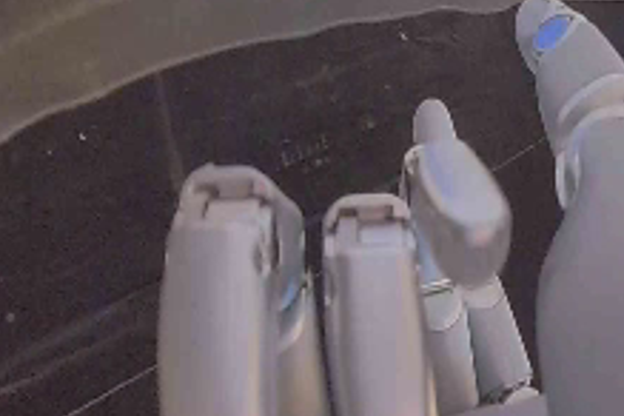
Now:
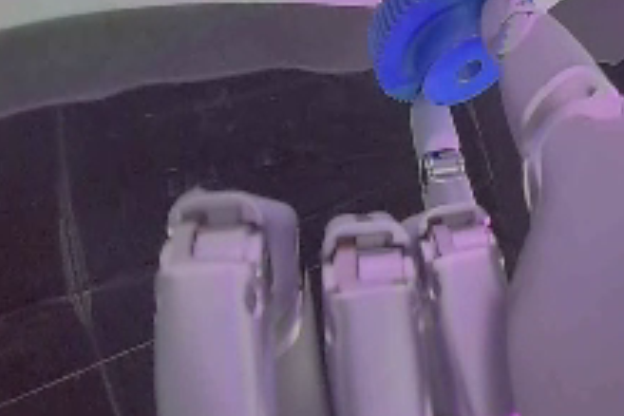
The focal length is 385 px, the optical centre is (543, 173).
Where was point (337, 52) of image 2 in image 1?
out of view
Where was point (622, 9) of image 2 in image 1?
out of view
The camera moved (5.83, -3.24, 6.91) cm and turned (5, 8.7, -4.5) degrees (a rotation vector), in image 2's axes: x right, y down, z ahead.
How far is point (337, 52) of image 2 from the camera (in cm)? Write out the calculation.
Same point in image 1: out of view, so can't triangulate
Depth ~ 23.3 cm
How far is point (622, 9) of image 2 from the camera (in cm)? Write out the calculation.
Same point in image 1: out of view, so can't triangulate
Depth ~ 44.7 cm
